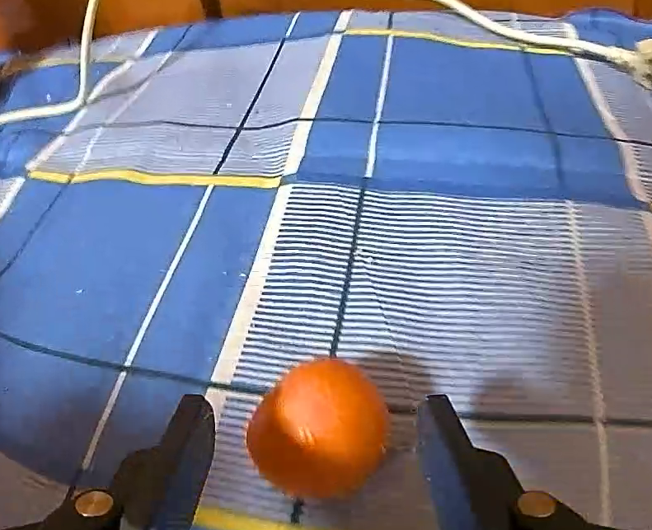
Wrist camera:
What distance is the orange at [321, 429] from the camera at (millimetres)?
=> Around 123 mm.
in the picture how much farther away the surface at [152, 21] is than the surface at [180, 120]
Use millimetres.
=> Around 140 mm.
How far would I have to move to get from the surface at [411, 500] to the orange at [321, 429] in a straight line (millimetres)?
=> Around 42 mm.
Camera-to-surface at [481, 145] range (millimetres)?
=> Around 241 mm.
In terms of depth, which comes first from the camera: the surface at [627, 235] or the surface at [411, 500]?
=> The surface at [411, 500].
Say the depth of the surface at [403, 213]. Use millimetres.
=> Around 219 mm.
